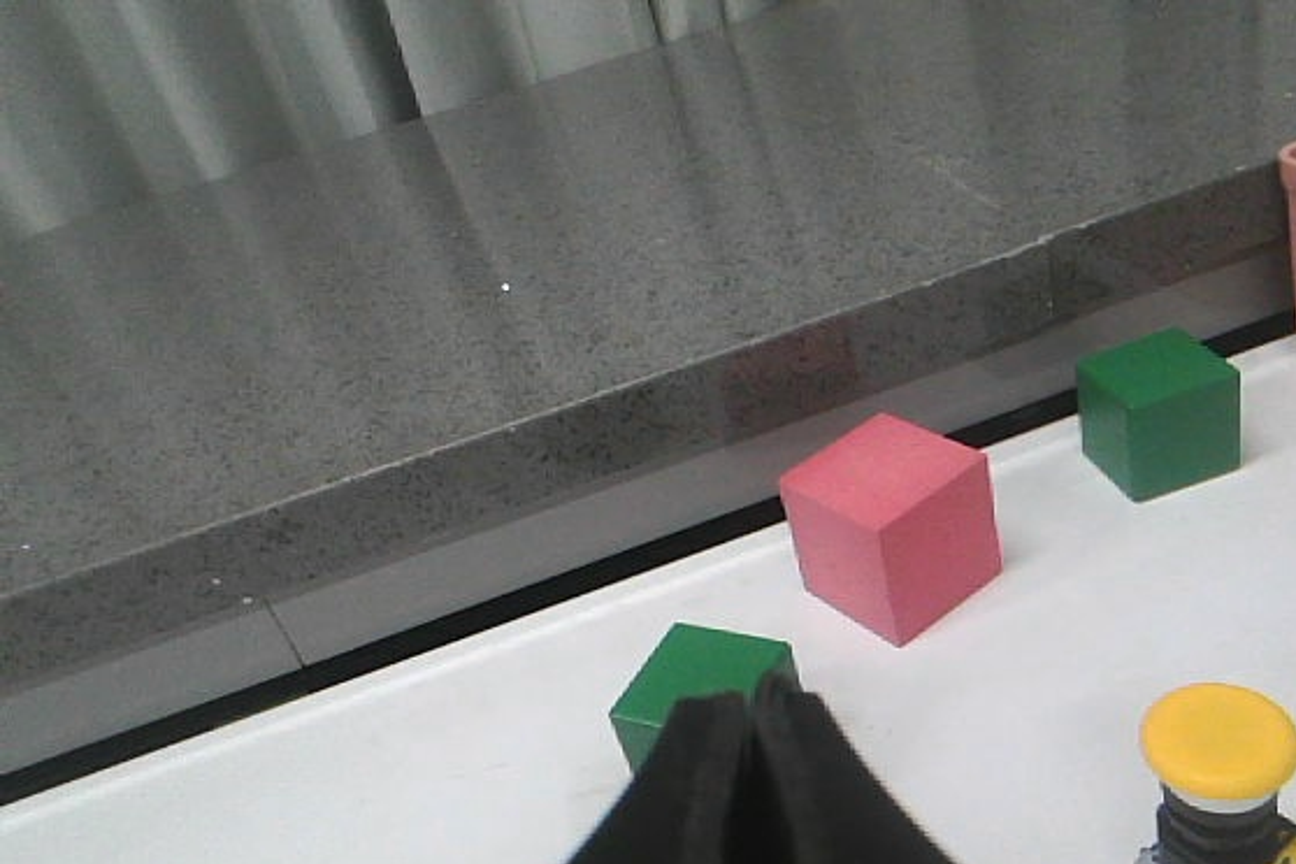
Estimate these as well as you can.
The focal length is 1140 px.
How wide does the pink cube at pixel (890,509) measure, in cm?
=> Approximately 9.1 cm.
